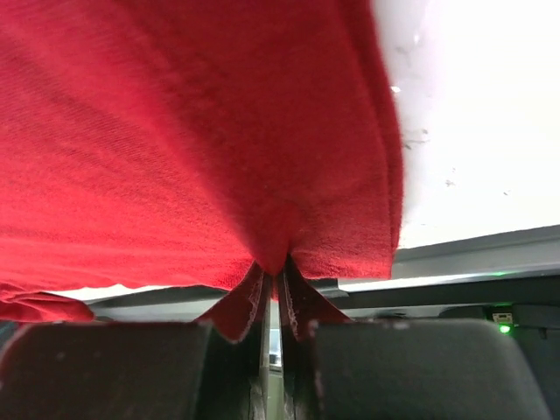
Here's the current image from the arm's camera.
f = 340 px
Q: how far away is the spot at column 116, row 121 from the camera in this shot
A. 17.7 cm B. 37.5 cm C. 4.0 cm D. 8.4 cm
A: D
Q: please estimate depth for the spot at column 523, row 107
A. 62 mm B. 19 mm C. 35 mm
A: A
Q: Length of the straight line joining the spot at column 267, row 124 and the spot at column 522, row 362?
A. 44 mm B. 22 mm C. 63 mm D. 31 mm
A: C
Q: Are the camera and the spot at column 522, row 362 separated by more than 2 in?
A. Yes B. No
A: B
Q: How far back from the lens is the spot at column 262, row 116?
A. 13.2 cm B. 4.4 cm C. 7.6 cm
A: C
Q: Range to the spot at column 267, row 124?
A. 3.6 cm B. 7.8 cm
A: B
